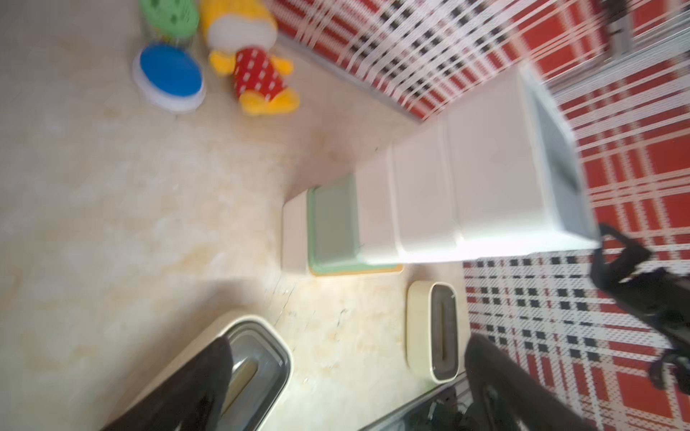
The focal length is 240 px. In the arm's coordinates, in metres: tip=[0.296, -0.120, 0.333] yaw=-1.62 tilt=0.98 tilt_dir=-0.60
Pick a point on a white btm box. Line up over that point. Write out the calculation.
White btm box: pixel (478, 189)
Where the gripper would land: (206, 312)
Gap right in the picture ~ 0.113 m
Gap up in the picture ~ 0.090 m
Picture right, in the arm's axes = (cos(yaw), sin(yaw)) = (cos(-1.62), sin(-1.62)) = (-0.049, -0.999)
Picture up, in the arm's axes = (-sin(yaw), cos(yaw)) = (0.999, -0.049)
Move = gap right * picture right + gap up * picture up = 0.113 * (-0.049, -0.999) + 0.090 * (0.999, -0.049) = (0.084, -0.117) m
Target = tip + move = (0.296, -0.120) + (0.084, -0.117) = (0.380, -0.237) m
Length of the move = sqrt(0.084**2 + (-0.117)**2) = 0.144 m
Lined up to begin with (within 0.02 m)? 0.144 >= 0.02, so no
